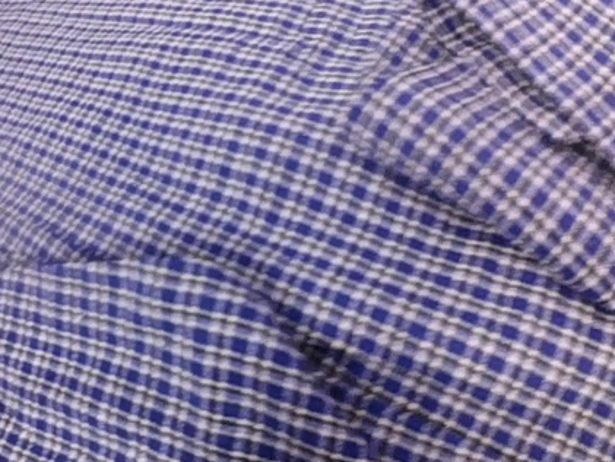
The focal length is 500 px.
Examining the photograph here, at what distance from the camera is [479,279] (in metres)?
0.111

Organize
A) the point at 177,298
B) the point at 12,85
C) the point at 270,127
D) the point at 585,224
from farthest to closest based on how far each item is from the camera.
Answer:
the point at 12,85
the point at 270,127
the point at 177,298
the point at 585,224

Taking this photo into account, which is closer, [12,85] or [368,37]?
[368,37]

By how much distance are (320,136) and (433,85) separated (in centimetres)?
3.5

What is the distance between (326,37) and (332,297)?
87mm

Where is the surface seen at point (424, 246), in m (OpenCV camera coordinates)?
(0.028, 0.003, 0.118)

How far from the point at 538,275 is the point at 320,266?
52mm

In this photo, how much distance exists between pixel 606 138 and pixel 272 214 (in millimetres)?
86

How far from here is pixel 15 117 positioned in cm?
17.0

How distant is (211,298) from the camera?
0.382ft

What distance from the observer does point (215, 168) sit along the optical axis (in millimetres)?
139

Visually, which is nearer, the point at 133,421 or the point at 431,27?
the point at 133,421

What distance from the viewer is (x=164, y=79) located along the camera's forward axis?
159 millimetres

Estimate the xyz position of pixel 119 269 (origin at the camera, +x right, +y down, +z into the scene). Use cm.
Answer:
(-5.0, 1.0, 12.5)

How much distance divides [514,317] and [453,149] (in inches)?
1.60

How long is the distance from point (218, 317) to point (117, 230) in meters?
0.047

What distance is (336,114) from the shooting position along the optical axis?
139 millimetres

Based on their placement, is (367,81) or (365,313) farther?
(367,81)

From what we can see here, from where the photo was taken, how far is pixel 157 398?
0.357 feet

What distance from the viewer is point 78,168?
150mm

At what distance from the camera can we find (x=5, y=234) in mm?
146

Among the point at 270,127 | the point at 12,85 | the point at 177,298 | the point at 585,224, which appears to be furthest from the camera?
the point at 12,85

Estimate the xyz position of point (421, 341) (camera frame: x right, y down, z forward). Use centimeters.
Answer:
(2.6, 2.5, 10.9)
